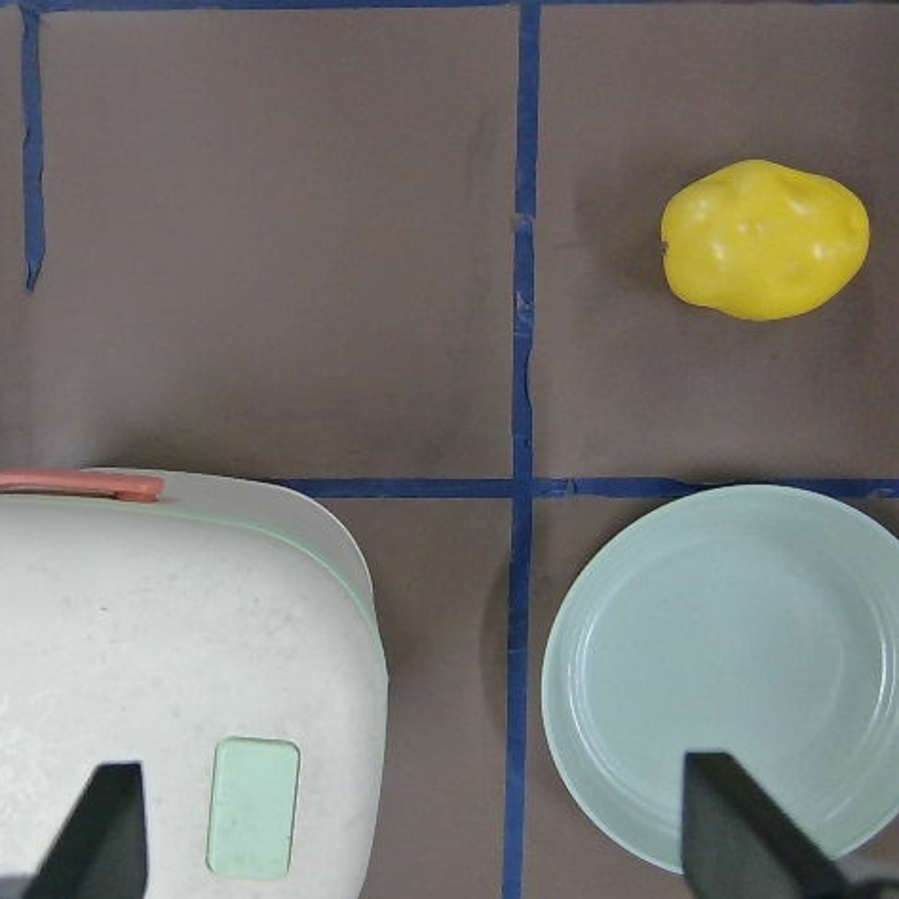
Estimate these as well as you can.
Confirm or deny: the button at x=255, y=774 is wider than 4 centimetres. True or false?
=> false
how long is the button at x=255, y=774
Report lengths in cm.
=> ~4.4 centimetres
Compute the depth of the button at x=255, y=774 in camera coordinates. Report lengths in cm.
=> ~26.9 centimetres
